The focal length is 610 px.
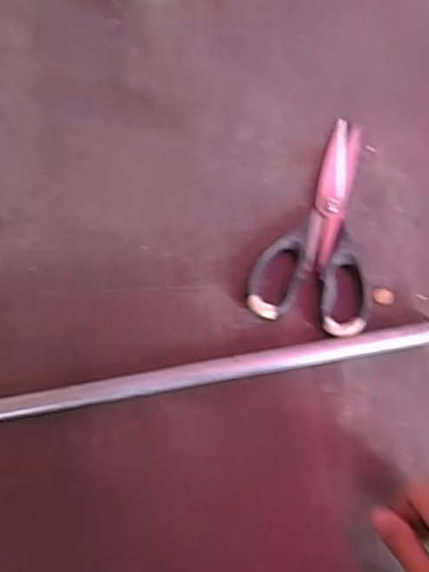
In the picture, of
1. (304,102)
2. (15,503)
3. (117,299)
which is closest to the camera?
(15,503)

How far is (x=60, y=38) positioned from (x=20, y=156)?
0.141 metres

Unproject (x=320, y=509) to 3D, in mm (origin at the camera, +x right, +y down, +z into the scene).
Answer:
(90, 191, 528)

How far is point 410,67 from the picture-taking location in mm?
649

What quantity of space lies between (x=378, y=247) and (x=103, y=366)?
281mm

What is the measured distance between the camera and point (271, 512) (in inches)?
20.67

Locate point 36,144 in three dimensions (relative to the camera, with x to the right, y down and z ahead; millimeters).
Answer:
(-182, -144, 618)

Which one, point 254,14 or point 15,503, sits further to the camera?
point 254,14

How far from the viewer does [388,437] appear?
1.780ft

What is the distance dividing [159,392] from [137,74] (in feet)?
1.090

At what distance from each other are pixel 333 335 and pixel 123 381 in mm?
192

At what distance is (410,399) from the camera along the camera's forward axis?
550 millimetres

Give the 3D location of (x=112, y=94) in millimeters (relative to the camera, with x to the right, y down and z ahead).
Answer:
(-106, -199, 633)

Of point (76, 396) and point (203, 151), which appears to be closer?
point (76, 396)

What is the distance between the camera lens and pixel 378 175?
0.609m

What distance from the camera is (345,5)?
660 mm

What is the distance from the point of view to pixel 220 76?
0.639 m

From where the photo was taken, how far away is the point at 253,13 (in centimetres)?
65.5

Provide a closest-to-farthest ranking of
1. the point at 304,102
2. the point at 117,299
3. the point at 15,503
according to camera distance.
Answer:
the point at 15,503, the point at 117,299, the point at 304,102

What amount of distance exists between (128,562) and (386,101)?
50.3 cm

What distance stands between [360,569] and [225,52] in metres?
0.509

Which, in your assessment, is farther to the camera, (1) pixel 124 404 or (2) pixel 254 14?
(2) pixel 254 14

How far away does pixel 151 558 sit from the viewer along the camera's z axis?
50.7cm
